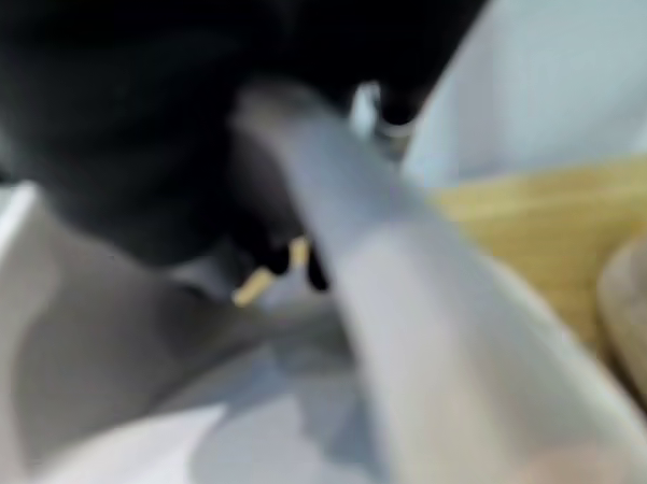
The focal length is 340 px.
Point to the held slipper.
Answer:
(407, 293)

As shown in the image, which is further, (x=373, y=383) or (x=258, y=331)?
(x=258, y=331)

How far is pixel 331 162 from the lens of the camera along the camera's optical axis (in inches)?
2.16

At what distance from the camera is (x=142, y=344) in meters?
0.121

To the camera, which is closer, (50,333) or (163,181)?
(163,181)

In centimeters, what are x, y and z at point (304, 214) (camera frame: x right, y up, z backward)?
(-0.3, 0.5, -5.7)

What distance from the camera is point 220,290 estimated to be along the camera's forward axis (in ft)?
0.308

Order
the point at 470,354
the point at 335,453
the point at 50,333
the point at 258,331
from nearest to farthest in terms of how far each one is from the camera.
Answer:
the point at 470,354
the point at 335,453
the point at 50,333
the point at 258,331

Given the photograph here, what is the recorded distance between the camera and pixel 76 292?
0.106 m

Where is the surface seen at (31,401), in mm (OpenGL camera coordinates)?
(-85, -47, -93)

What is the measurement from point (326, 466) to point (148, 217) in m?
0.068

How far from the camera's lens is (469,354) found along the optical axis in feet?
0.162

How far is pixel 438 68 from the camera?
0.248 feet

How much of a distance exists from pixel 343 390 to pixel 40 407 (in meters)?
0.089

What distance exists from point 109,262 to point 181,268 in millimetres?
47

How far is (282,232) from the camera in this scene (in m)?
0.090

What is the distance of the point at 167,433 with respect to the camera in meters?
0.100

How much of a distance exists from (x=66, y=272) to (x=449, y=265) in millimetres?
109
